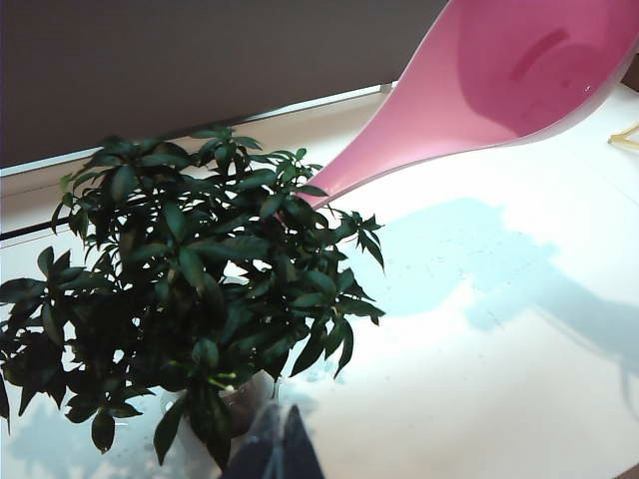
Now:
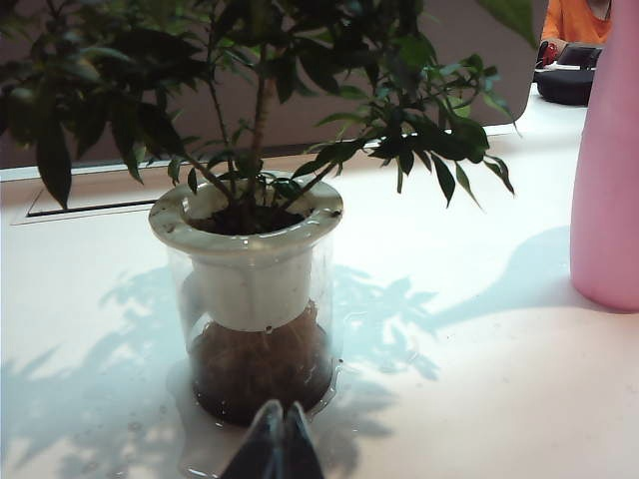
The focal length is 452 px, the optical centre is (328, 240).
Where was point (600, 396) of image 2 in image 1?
[444, 386]
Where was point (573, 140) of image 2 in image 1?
hidden
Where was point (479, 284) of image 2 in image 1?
[379, 289]
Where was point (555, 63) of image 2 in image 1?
out of view
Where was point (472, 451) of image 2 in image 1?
[362, 437]
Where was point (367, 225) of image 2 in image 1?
hidden
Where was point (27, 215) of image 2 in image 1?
out of view
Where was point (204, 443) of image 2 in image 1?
[197, 454]
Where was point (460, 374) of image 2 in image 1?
[360, 377]
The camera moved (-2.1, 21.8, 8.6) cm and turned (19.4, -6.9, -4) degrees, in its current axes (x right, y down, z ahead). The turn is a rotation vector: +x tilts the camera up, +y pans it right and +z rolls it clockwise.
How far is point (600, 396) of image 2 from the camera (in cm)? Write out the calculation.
In image 1: (444, 386)
Lens distortion: small
Without the rotation = (444, 386) rotated by (-19.4, 6.9, 4) degrees = (516, 609)
Disparity in y = 609 - 396 = 213 px
Pixels from centre = 609 - 240 = 369 px
Depth = (focal length * move down - pixels from centre * move ahead) / disparity = (452 * 21.8 - 369 * 8.6) / 213 = (9853.6 - 3173.4) / 213 = 6680.2 / 213 = 31.4 cm
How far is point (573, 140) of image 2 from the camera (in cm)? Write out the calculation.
In image 1: hidden, so can't triangulate
Depth by eye ~ 82.3 cm
